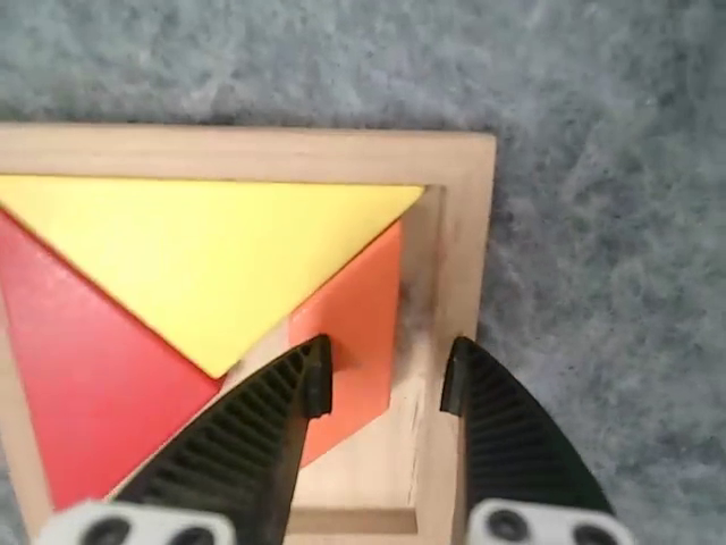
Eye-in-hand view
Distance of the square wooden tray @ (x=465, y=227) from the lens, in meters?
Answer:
0.122 m.
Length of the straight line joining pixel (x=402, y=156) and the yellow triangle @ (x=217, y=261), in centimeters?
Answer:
5.1 cm.
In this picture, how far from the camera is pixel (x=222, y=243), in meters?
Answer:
0.124 m.
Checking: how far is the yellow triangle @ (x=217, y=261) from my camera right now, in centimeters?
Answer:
12.5 cm.
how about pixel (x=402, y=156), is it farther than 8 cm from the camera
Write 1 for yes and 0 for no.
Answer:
1
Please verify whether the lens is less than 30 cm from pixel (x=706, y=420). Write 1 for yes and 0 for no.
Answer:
1
